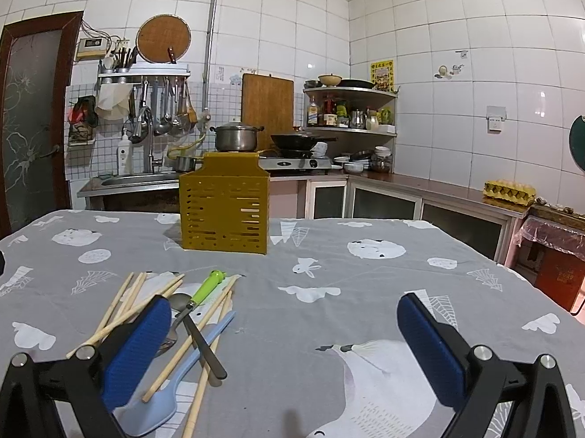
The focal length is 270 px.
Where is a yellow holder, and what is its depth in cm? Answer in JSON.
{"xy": [225, 207], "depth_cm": 44.6}
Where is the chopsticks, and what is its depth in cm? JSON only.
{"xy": [134, 305], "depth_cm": 27.9}
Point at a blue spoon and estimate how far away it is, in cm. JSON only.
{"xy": [154, 412], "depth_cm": 14.6}
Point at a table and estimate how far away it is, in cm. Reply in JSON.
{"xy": [326, 260], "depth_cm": 43.7}
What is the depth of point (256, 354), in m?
0.227
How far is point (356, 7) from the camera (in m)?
2.020
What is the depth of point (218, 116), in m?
1.740
